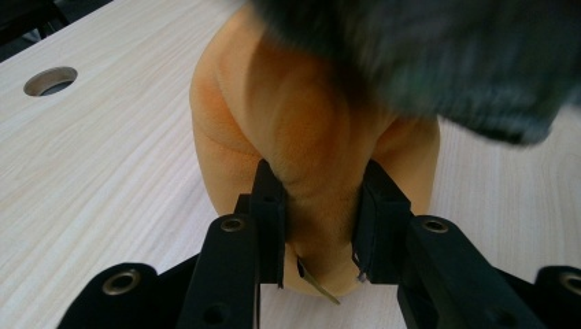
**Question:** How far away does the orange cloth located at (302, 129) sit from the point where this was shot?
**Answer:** 8 cm.

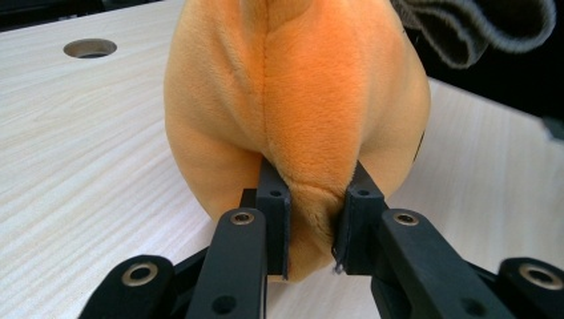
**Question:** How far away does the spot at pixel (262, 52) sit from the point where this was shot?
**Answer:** 7 cm.

